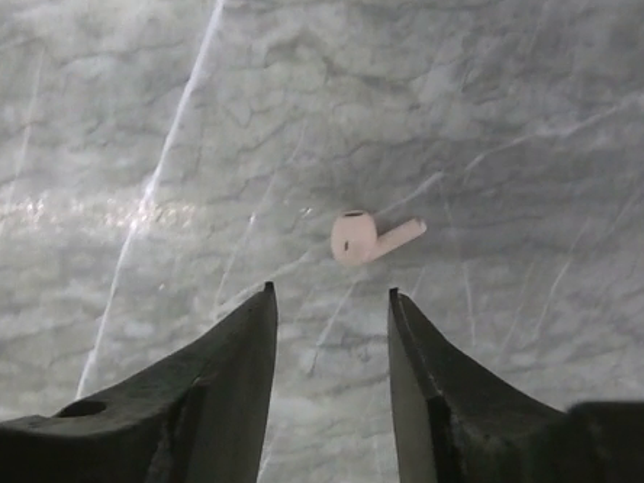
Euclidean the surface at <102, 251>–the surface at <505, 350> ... 6 inches
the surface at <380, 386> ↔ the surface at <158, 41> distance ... 6 inches
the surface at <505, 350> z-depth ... 8 inches
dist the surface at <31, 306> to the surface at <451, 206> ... 6 inches
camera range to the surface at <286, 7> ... 7 inches
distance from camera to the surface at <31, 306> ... 8 inches
